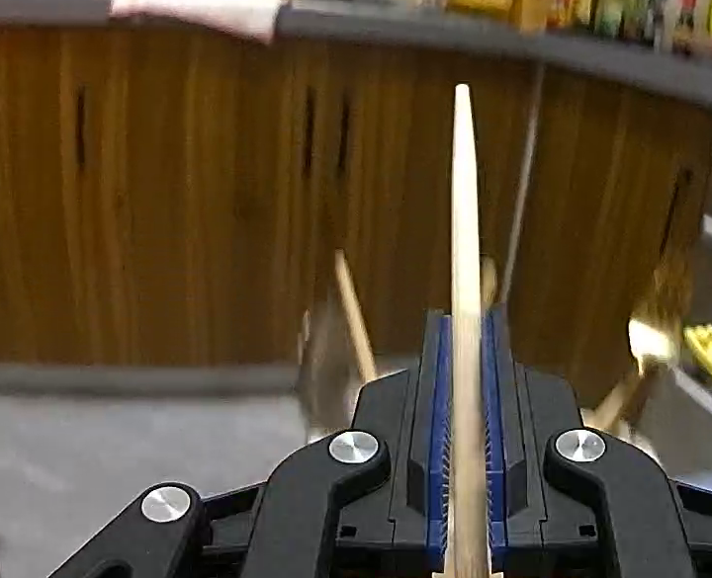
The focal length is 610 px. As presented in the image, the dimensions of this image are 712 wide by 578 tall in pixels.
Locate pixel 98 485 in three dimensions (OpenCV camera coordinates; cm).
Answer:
(-47.4, 36.7, 100.0)

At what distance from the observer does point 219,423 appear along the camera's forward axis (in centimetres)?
120.3

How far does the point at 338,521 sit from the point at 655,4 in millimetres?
1530

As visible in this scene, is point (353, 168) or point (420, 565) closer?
point (420, 565)

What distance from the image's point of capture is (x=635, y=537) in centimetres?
6.4

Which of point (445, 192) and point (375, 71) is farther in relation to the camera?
point (445, 192)

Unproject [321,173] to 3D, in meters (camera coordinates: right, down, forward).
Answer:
(-0.063, -0.204, 1.078)

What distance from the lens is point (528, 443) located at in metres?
0.085

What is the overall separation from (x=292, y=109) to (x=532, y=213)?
506 millimetres

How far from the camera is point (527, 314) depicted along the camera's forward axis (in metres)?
1.197

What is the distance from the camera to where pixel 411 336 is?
129.5cm

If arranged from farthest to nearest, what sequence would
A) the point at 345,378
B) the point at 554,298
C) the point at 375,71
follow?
the point at 554,298 > the point at 375,71 > the point at 345,378

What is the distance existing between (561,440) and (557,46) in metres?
1.046

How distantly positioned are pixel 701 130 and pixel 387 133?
1.831 ft

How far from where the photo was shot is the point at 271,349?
1228 mm

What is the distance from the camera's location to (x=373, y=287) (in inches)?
47.79

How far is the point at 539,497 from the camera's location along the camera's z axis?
7.6 cm

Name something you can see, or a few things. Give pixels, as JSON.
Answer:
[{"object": "slim pale wooden chopstick", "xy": [464, 218]}]
